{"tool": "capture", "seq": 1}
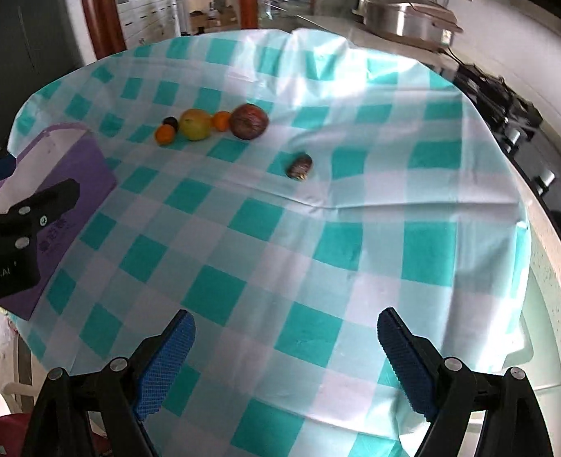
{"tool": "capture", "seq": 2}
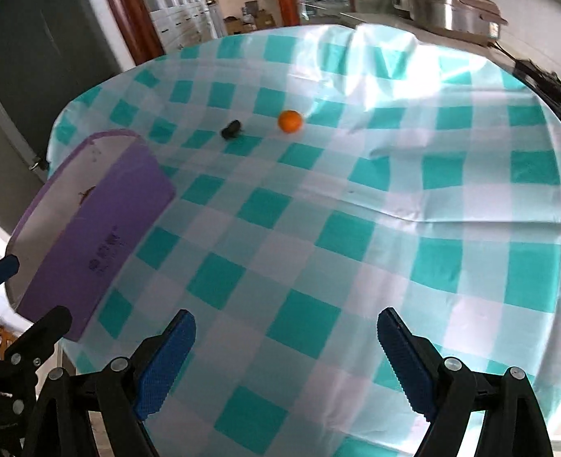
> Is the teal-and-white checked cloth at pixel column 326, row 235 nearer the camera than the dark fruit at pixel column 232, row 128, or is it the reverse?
It's the teal-and-white checked cloth.
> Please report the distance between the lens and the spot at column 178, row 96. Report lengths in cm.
I'd say 48.0 cm.
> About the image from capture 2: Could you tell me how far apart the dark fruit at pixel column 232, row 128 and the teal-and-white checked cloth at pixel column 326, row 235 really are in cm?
Looks like 26.0 cm.
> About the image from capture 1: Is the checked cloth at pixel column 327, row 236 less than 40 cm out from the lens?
yep
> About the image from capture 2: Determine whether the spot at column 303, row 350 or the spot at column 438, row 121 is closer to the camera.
the spot at column 303, row 350
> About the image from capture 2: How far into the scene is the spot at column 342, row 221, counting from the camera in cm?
Roughly 28.3 cm from the viewpoint.
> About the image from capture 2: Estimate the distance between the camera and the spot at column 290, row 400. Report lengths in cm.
18.5 cm.
